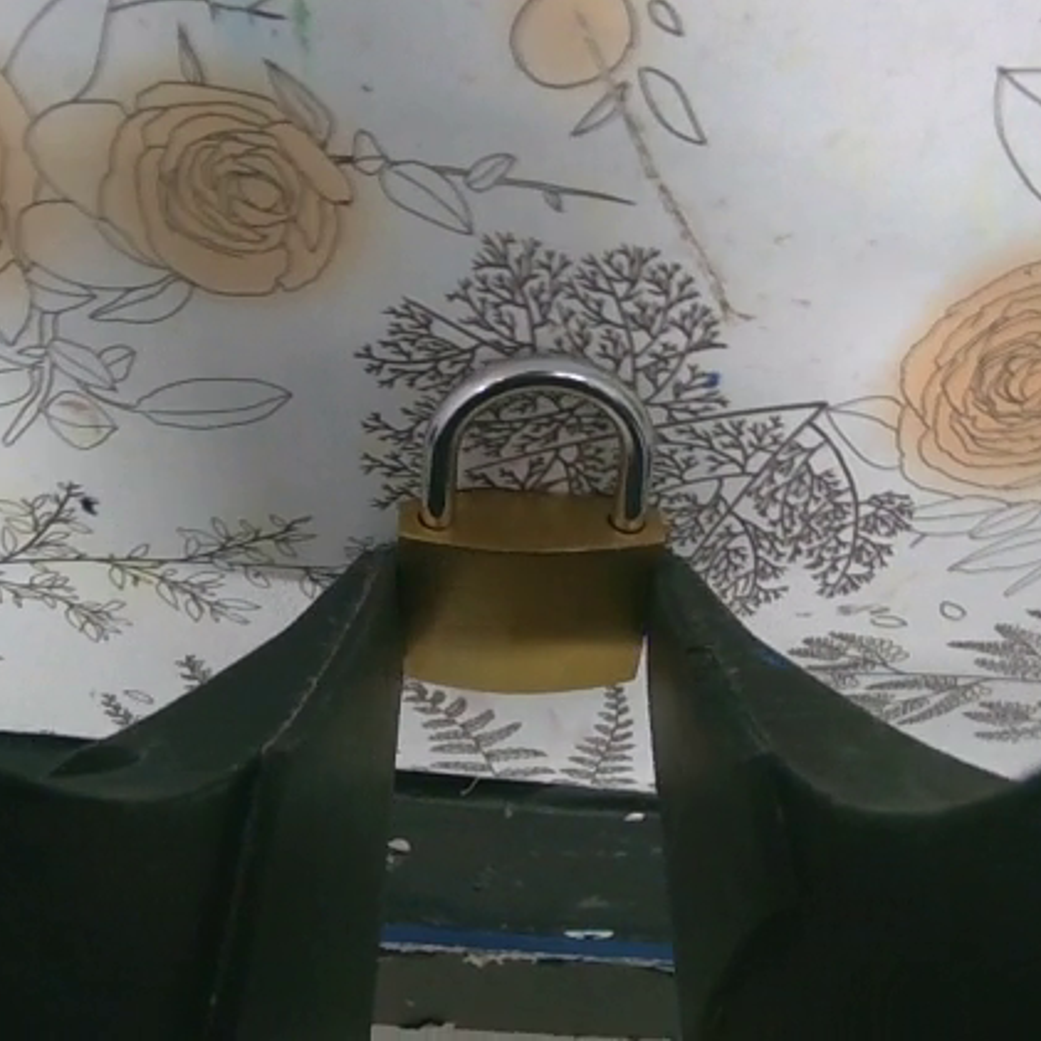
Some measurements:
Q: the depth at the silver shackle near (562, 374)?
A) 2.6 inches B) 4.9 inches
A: B
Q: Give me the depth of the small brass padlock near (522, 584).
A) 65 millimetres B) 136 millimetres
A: B
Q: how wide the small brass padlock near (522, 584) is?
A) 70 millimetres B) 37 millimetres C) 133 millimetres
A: B
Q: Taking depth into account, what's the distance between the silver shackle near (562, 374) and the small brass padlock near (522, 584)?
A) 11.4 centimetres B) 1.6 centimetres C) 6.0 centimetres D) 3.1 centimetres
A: D
